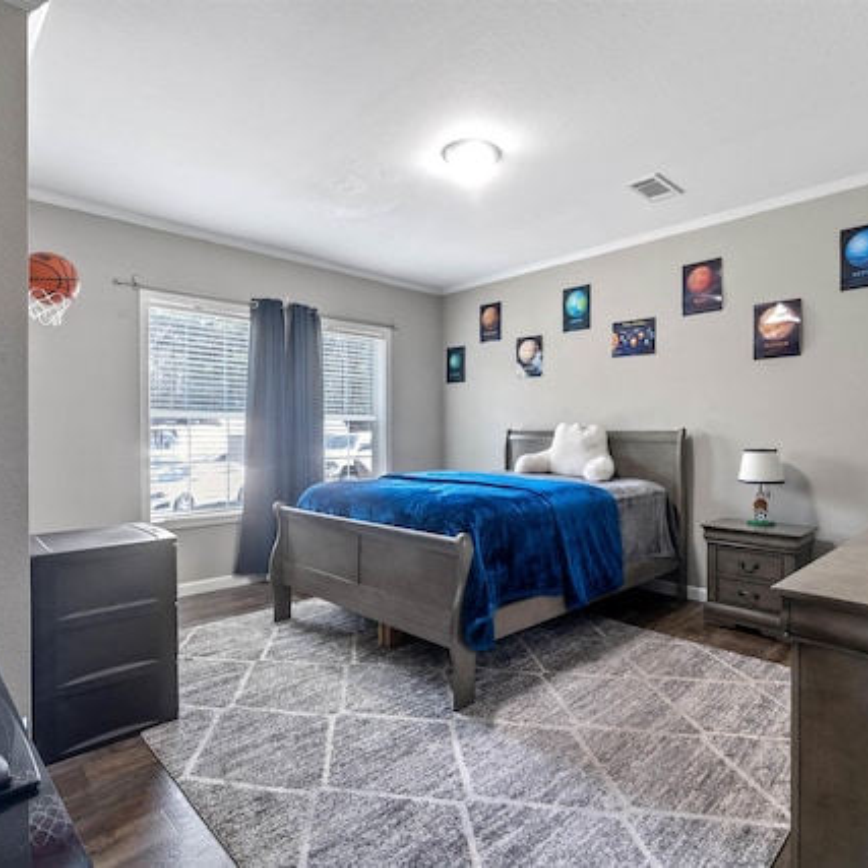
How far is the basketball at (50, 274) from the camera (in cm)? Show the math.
Edges: (28, 279), (79, 279)
Physical size ≈ 23.6 cm
Apparent size = 79 - 28 = 51 px
Focal length ≈ 570 px
Distance = focal length · physical size / apparent size = 570 · 23.6 / 51 = 263.8 cm
